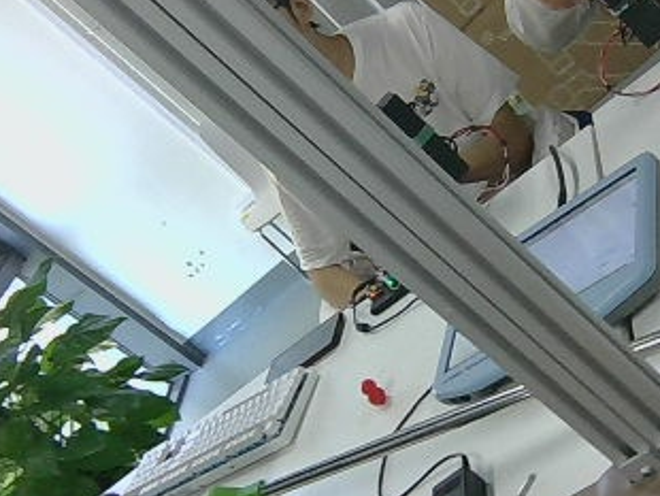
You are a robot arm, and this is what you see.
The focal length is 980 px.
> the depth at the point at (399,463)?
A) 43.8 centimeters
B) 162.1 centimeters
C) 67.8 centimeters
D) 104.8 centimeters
D
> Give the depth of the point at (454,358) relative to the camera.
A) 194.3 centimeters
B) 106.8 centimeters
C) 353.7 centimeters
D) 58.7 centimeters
B
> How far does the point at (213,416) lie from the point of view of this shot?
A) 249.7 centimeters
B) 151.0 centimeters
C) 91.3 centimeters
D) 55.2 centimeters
B
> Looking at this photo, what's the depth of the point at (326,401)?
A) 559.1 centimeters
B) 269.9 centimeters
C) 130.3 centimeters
C
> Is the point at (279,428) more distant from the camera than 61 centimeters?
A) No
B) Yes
B
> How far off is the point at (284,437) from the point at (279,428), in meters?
0.013 meters.
